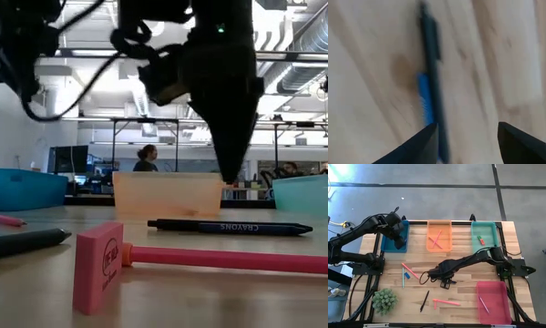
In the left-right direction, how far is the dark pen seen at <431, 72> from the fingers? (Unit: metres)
0.028 to the left
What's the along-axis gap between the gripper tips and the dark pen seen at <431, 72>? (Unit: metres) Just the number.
0.038
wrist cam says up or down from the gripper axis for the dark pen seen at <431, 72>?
up
